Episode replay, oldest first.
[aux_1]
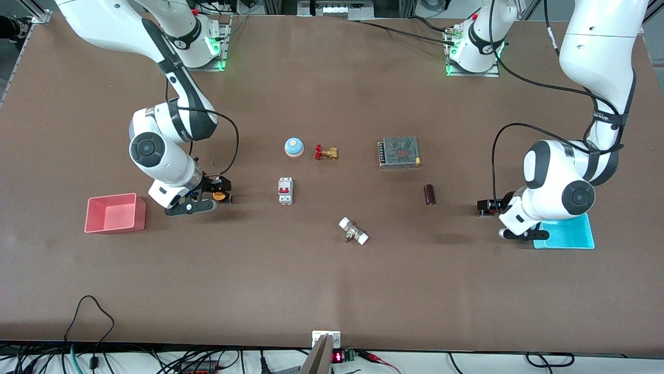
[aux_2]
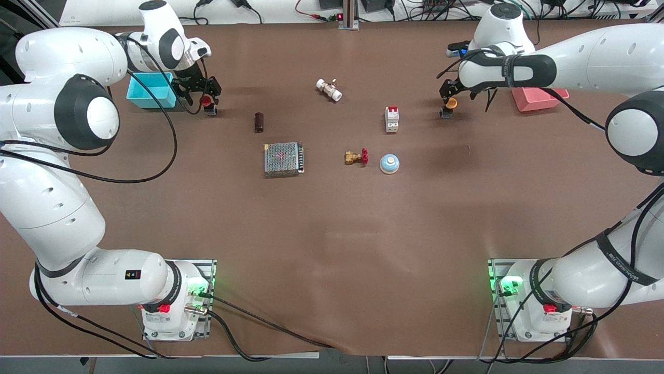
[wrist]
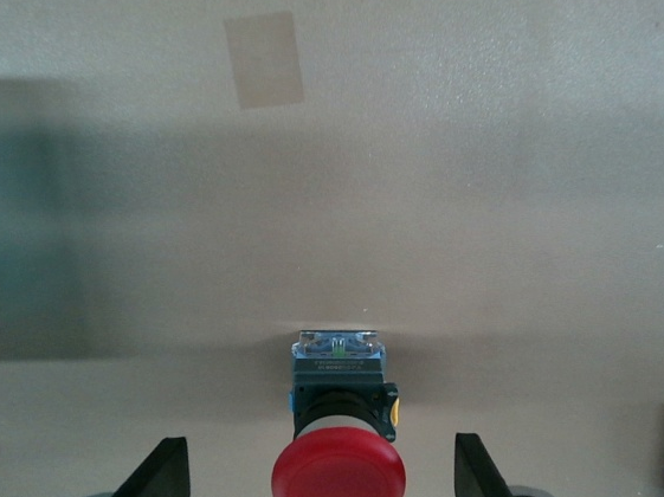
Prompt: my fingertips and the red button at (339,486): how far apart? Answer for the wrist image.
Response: 2.7 cm

